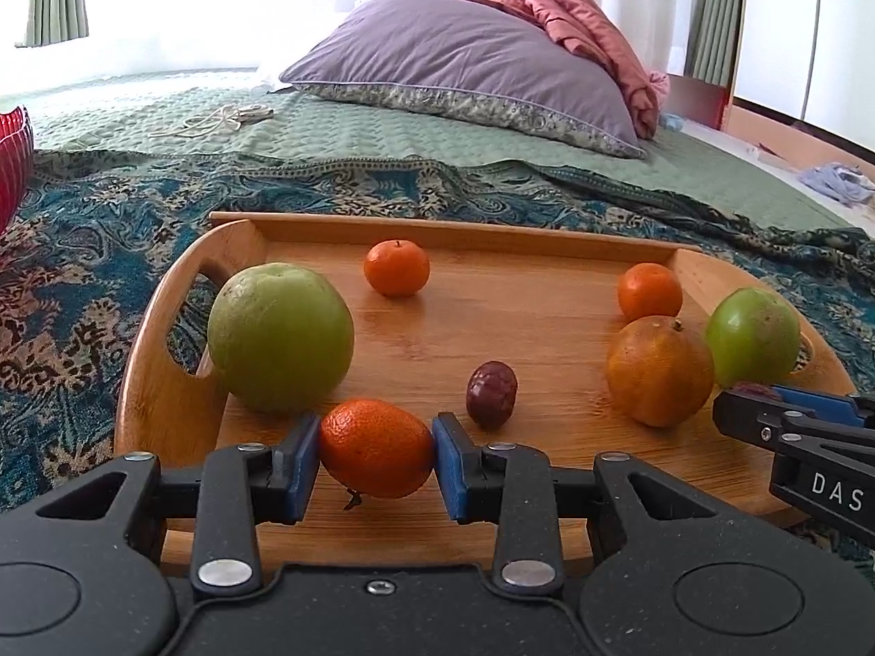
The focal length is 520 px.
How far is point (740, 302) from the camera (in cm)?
22.1
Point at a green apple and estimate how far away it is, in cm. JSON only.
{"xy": [279, 337], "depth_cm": 18.2}
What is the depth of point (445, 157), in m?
0.642
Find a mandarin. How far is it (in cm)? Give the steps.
Pixel: (376, 447)
Endpoints: (365, 398), (387, 499)
Apparent span = √((387 - 365)² + (499 - 398)²) = 103 px
True span ≈ 2.9 cm
Distance from the camera = focal length · true span / apparent span = 520 · 2.9 / 103 = 14.6 cm
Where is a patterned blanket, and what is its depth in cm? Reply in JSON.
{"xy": [2, 361], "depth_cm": 21.7}
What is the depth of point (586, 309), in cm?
29.7
